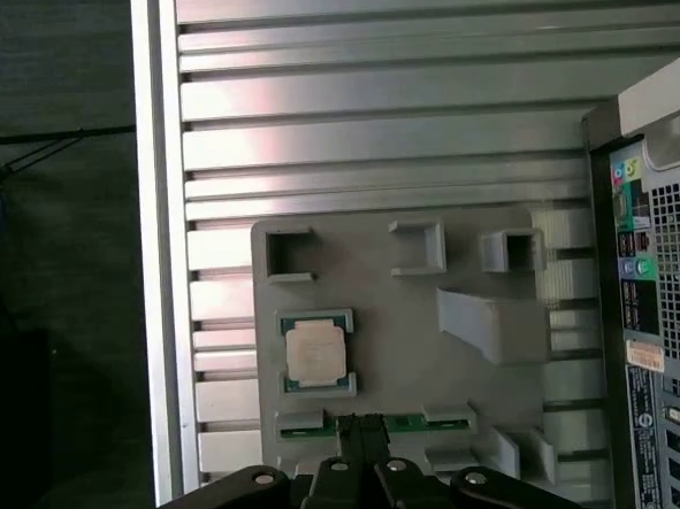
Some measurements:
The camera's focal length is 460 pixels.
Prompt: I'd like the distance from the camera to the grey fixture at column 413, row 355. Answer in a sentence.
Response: The z-distance from the camera to the grey fixture at column 413, row 355 is 352 mm.

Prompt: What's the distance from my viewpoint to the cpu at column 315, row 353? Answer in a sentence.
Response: In camera coordinates, the cpu at column 315, row 353 has a depth of 334 mm.

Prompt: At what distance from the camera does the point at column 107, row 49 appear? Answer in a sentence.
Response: The range from the camera to the point at column 107, row 49 is 1223 mm.

